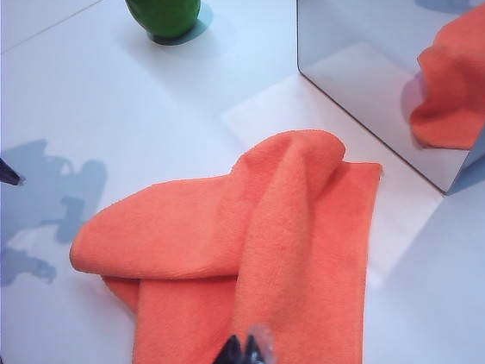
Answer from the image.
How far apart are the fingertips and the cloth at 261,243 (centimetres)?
16.2
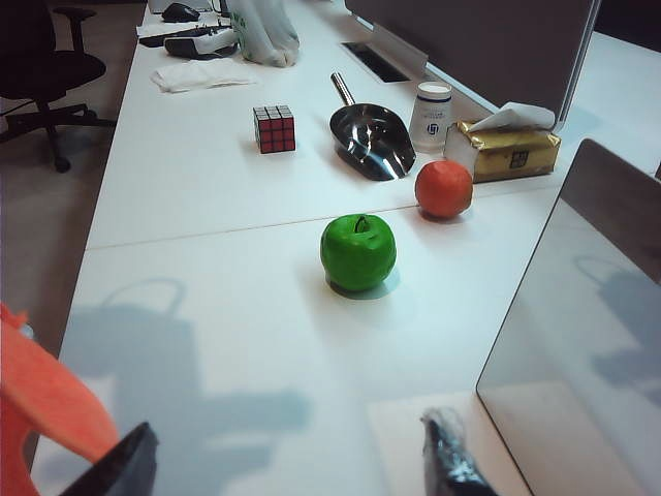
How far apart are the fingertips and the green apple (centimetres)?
36.4
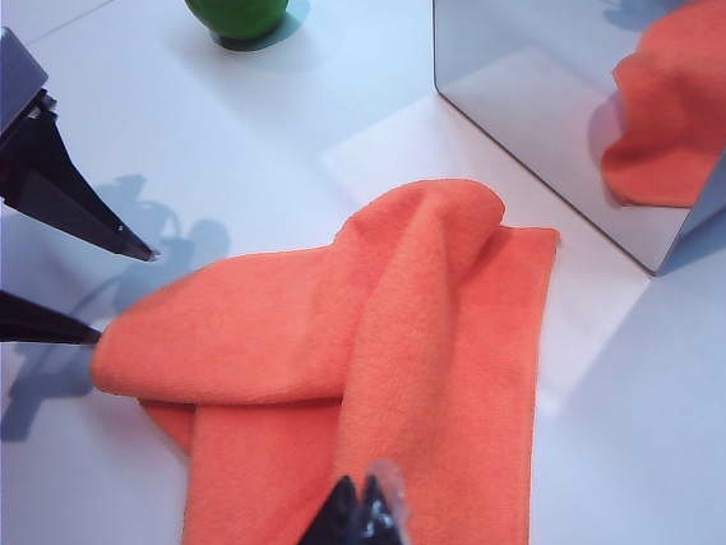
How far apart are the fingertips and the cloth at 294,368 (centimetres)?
18.6
